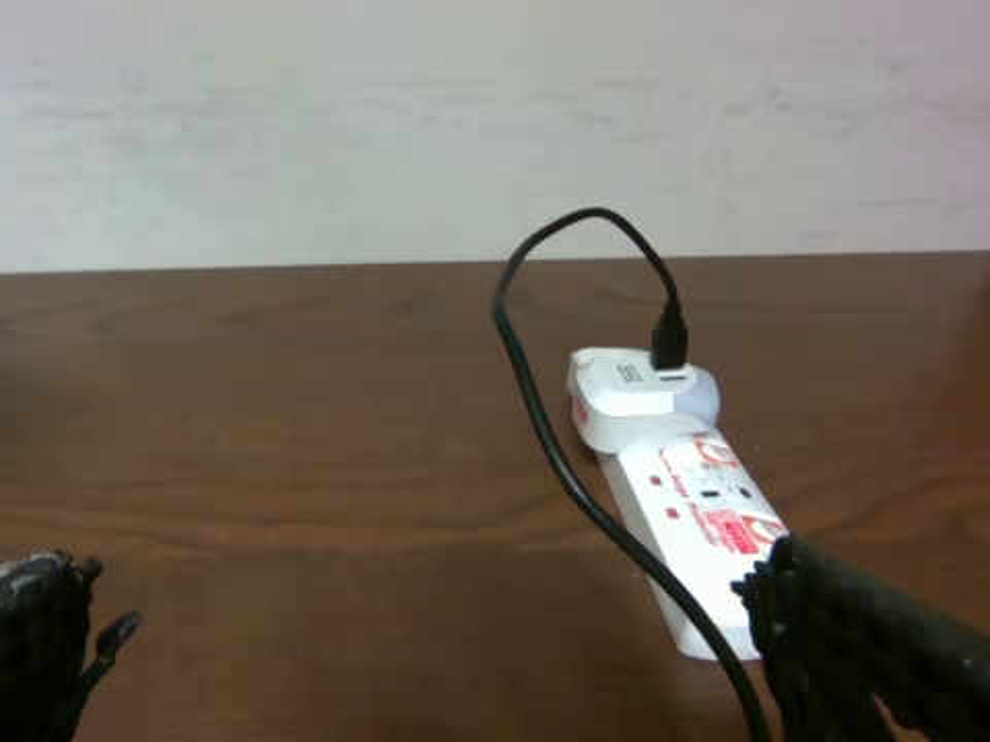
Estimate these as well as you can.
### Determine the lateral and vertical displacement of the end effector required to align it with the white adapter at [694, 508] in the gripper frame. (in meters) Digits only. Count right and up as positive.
[0.13, -0.11]

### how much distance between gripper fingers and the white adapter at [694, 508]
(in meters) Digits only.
0.25

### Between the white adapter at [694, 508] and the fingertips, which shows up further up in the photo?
the white adapter at [694, 508]

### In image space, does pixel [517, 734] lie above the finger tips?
no

